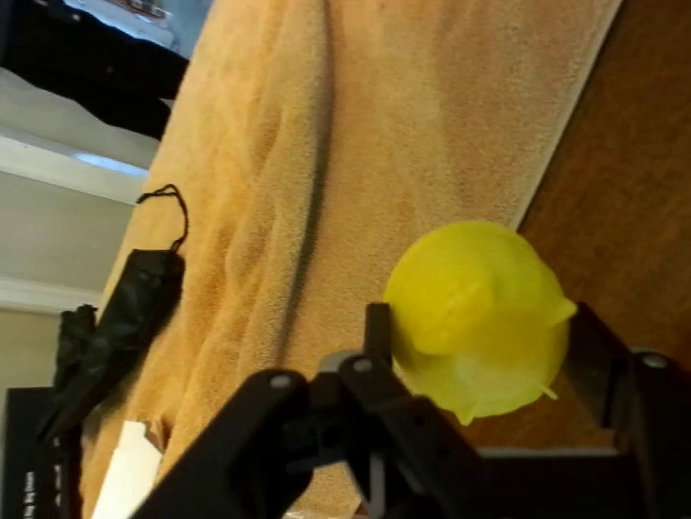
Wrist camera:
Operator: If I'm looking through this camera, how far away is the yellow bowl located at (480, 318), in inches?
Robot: 5.4 inches
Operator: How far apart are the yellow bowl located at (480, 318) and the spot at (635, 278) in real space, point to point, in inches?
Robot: 5.0 inches
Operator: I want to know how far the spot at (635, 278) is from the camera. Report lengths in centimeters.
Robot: 22.3 centimeters
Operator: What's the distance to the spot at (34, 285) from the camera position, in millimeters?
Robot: 1910 millimeters
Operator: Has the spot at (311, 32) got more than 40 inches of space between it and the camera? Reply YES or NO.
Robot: NO
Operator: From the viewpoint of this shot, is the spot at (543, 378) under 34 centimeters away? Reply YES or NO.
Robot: YES
